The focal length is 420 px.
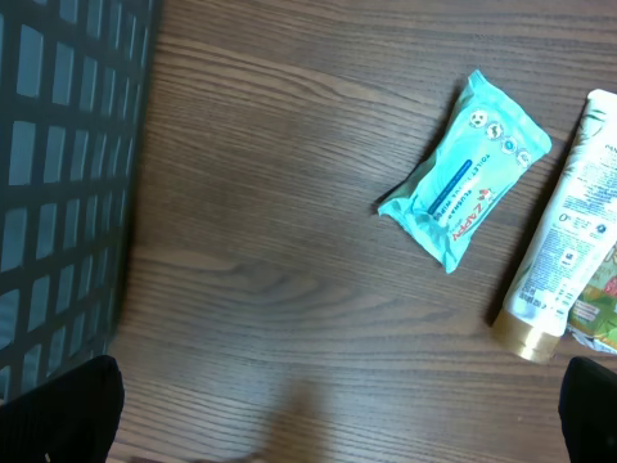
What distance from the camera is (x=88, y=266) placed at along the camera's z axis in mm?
261

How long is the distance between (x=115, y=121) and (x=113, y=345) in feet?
0.669

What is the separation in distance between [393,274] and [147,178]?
8.56 inches

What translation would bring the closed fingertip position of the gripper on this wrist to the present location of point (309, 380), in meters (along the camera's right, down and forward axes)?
(-0.004, 0.096, 0.270)

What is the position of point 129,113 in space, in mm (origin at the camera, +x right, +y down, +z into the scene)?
(-118, -78, 283)

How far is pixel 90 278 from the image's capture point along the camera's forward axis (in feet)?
0.876

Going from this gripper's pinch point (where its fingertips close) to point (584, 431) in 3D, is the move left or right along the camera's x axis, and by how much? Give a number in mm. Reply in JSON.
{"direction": "right", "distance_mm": 48}

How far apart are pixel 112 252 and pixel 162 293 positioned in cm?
7.4

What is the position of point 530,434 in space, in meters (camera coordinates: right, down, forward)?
(0.200, 0.183, 0.361)

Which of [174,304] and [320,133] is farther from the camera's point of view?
[174,304]

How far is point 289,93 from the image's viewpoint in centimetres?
33.0

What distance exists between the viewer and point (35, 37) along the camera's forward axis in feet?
0.578

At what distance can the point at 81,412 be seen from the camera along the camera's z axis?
84 mm

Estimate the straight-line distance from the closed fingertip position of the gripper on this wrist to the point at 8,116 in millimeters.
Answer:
163

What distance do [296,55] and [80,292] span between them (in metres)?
0.225

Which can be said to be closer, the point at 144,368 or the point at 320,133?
the point at 320,133

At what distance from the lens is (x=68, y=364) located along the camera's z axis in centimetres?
25.9

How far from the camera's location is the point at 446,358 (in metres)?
0.355

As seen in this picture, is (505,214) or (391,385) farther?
(391,385)

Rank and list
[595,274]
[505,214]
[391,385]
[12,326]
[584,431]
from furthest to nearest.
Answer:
[391,385], [505,214], [595,274], [12,326], [584,431]

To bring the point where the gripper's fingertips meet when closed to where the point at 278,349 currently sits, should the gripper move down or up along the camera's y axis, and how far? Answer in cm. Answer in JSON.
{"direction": "down", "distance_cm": 6.8}

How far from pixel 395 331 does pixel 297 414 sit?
115 millimetres

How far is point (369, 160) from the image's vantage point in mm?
334

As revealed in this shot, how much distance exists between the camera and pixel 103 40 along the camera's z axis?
23.2 cm

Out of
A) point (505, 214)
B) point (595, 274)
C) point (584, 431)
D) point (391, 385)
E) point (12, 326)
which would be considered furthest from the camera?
point (391, 385)

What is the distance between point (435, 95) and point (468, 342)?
0.685 feet

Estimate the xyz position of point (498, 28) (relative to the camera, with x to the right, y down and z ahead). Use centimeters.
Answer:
(14.7, -15.7, 31.3)
